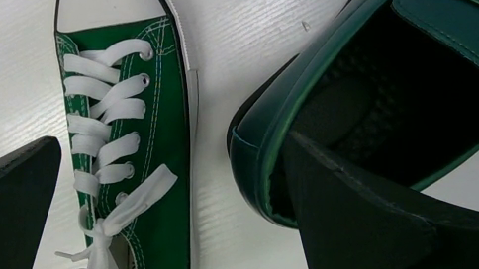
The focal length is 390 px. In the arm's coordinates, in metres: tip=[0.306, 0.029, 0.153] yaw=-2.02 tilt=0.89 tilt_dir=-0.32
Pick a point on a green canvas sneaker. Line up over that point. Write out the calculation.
Green canvas sneaker: pixel (128, 72)
Where the gripper would land: (205, 120)
Gap right in the picture ≈ -0.039 m
Gap up in the picture ≈ 0.031 m
Picture right, in the arm's axes = (cos(yaw), sin(yaw)) = (cos(-2.02), sin(-2.02)) = (-0.434, -0.901)
Picture up, in the arm's axes = (-sin(yaw), cos(yaw)) = (0.901, -0.434)
Move = gap right * picture right + gap up * picture up = -0.039 * (-0.434, -0.901) + 0.031 * (0.901, -0.434) = (0.045, 0.022) m
Target = tip + move = (0.306, 0.029) + (0.045, 0.022) = (0.351, 0.051) m
Length of the move = sqrt(0.045^2 + 0.022^2) = 0.050 m
Lined up already (within 0.02 m)? 0.050 >= 0.02, so no
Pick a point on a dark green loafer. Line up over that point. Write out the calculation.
Dark green loafer: pixel (392, 90)
Where the gripper would land: (205, 120)
Gap right in the picture ≈ 0.113 m
Gap up in the picture ≈ 0.019 m
Picture right, in the arm's axes = (cos(yaw), sin(yaw)) = (cos(-2.02), sin(-2.02)) = (-0.434, -0.901)
Picture up, in the arm's axes = (-sin(yaw), cos(yaw)) = (0.901, -0.434)
Move = gap right * picture right + gap up * picture up = 0.113 * (-0.434, -0.901) + 0.019 * (0.901, -0.434) = (-0.032, -0.110) m
Target = tip + move = (0.306, 0.029) + (-0.032, -0.110) = (0.274, -0.081) m
Length of the move = sqrt((-0.032)^2 + (-0.110)^2) = 0.115 m
Lined up already (within 0.02 m)? 0.115 >= 0.02, so no
